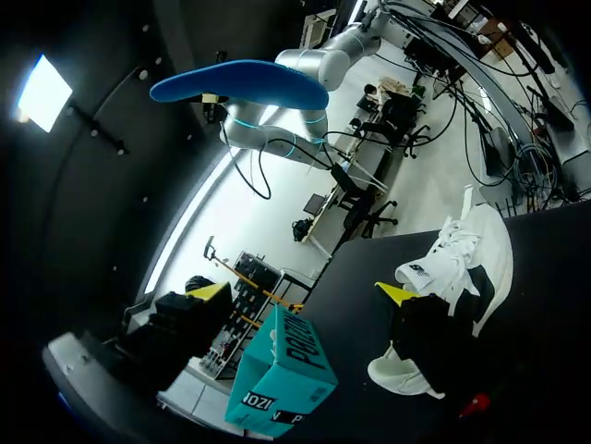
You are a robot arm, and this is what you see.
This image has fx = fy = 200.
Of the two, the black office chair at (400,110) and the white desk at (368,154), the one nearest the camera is the black office chair.
